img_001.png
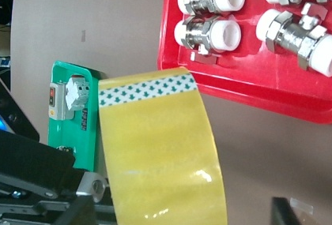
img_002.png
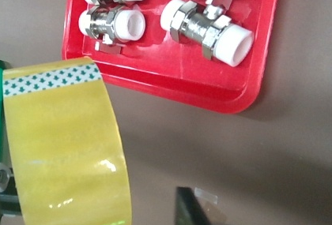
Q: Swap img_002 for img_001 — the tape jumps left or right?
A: right
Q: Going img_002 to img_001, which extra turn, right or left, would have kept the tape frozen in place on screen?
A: right
